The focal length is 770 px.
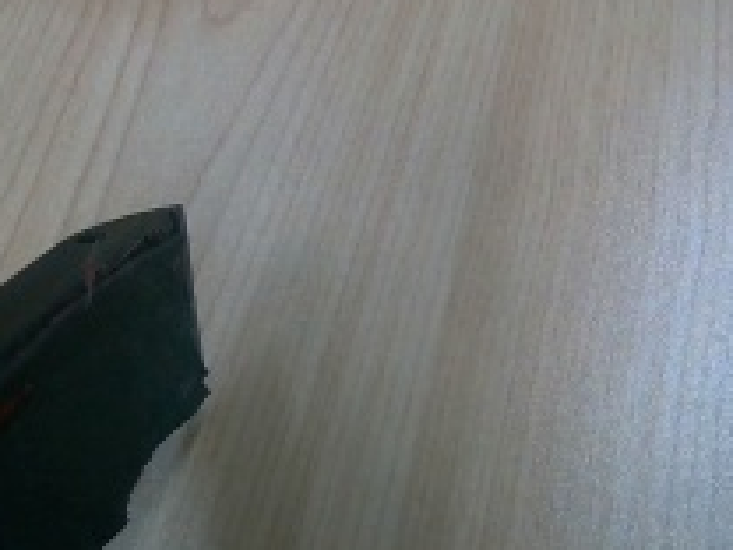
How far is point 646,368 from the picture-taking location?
0.098m

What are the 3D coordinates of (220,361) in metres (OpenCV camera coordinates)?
(-0.019, 0.011, 0.107)

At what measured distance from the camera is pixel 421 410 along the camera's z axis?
0.331 feet

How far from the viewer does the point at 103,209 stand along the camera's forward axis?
0.119 m

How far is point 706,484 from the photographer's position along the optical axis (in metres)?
0.092

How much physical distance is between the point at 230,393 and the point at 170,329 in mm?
23

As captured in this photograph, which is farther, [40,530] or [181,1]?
[181,1]

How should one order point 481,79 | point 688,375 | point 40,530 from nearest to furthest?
1. point 40,530
2. point 688,375
3. point 481,79

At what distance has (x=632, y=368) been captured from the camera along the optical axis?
3.88 inches

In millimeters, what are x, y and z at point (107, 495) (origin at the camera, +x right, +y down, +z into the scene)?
(-24, 20, 78)

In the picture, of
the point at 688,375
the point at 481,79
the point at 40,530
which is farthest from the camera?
the point at 481,79

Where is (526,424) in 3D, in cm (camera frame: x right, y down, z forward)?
(2.1, 1.9, 9.8)

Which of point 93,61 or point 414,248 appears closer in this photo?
point 414,248

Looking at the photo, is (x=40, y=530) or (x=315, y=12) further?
(x=315, y=12)

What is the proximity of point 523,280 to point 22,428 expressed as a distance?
63 millimetres

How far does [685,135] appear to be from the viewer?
0.358 feet

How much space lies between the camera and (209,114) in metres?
0.122

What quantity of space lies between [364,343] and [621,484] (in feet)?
0.124

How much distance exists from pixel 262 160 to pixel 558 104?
46 millimetres

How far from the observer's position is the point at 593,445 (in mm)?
96

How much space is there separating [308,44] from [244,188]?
2.7cm

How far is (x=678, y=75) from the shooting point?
113 mm
